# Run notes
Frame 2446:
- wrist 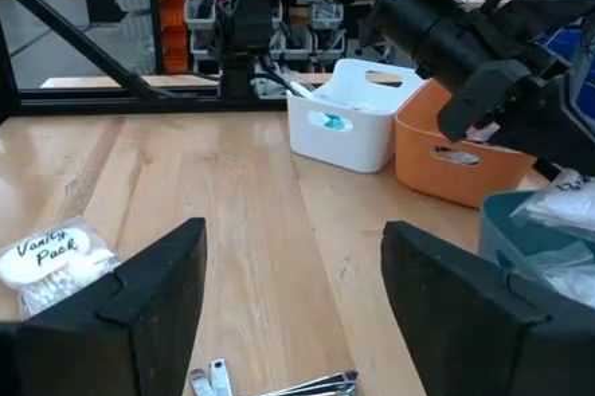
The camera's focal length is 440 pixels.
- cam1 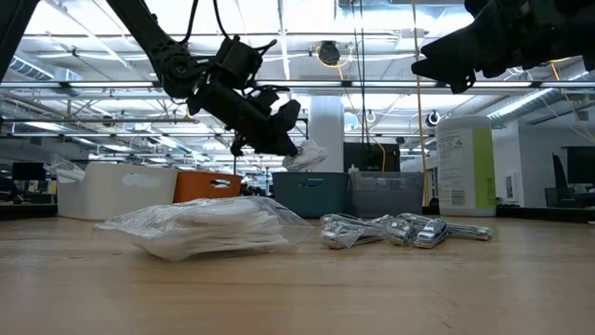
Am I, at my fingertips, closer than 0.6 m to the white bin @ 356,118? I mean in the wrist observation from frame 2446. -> Yes.
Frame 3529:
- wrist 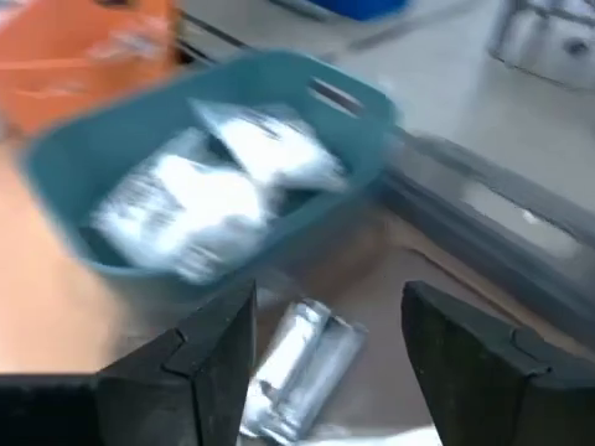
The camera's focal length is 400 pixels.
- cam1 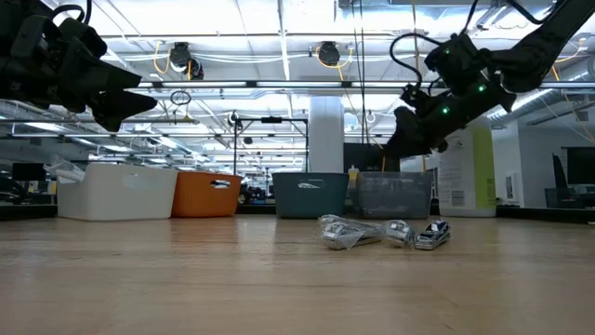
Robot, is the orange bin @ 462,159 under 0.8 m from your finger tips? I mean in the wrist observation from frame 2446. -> Yes.
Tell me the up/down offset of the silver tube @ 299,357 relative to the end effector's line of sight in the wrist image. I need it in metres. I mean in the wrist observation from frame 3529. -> down by 0.084
